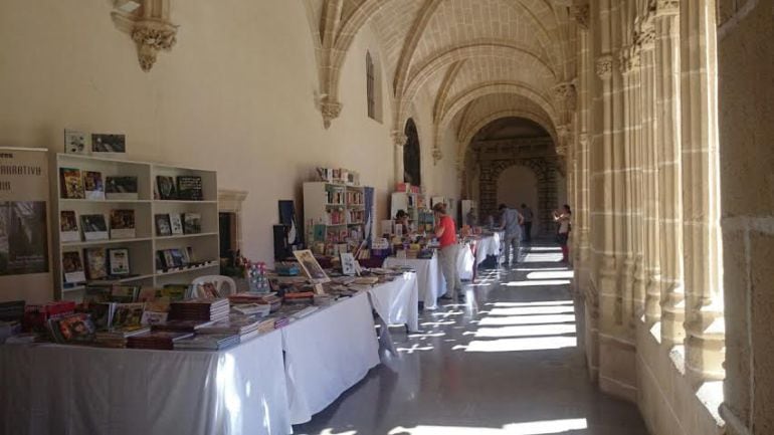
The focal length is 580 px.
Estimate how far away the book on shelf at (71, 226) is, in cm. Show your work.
Opposite edges: (69, 210), (70, 242)
Physical size ≈ 24.4 cm
Apparent size = √((70 − 69)² + (242 − 210)²) = 32 px
Depth = focal length × physical size / apparent size = 580 × 24.4 / 32 = 442.2 cm
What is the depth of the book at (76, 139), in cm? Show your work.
Opposite edges: (75, 129), (75, 153)
Physical size ≈ 18.3 cm
Apparent size = 153 − 129 = 24 px
Depth = focal length × physical size / apparent size = 580 × 18.3 / 24 = 442.2 cm
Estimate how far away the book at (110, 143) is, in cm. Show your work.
Opposite edges: (90, 142), (125, 143)
Physical size ≈ 28.9 cm
Apparent size = √((125 − 90)² + (143 − 142)²) = 35 px
Depth = focal length × physical size / apparent size = 580 × 28.9 / 35 = 478.9 cm
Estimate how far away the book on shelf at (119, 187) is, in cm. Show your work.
Opposite edges: (105, 187), (138, 187)
Physical size ≈ 28.5 cm
Apparent size = 138 − 105 = 33 px
Depth = focal length × physical size / apparent size = 580 × 28.5 / 33 = 500.9 cm
